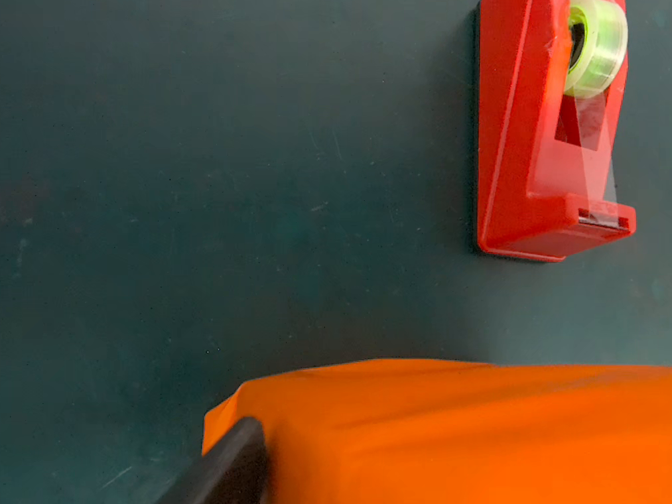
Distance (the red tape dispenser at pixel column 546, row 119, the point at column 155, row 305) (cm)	18.4
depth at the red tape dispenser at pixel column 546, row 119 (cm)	19.3
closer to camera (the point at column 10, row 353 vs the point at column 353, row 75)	point at column 10, row 353
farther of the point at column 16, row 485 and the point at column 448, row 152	point at column 448, row 152
